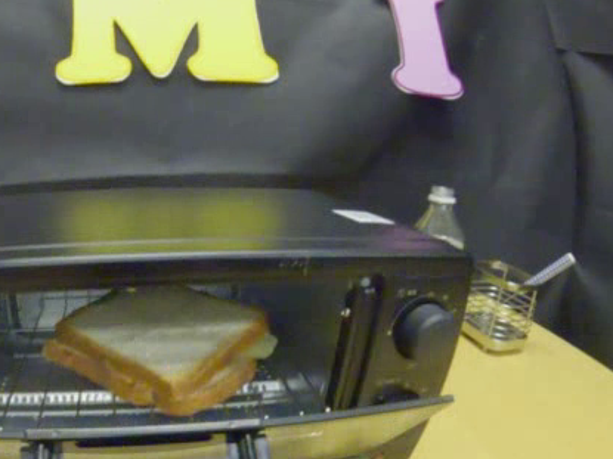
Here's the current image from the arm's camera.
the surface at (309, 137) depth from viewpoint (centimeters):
75.5
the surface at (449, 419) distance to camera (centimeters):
38.2
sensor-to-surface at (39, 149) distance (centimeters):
59.6
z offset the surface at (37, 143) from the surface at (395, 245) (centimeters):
33.9
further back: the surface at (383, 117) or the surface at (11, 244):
surface at (383, 117)
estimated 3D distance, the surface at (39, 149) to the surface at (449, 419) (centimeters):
63.9
